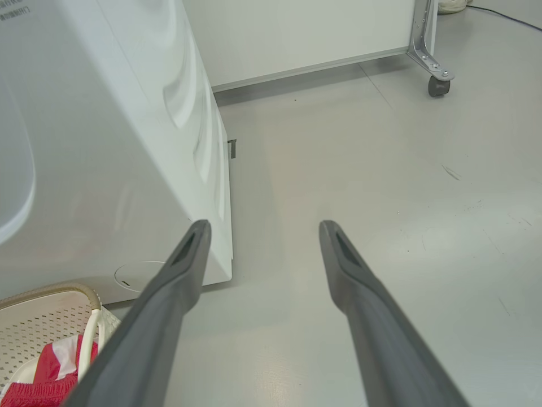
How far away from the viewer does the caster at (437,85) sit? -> Roughly 74.1 centimeters.
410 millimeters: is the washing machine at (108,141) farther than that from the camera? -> Nope.
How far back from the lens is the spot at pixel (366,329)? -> It's about 7.4 centimeters away.
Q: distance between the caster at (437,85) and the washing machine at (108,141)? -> approx 79.2 centimeters
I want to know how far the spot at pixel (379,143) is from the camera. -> 68.3 centimeters.
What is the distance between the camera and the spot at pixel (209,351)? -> Looks like 40.5 centimeters.
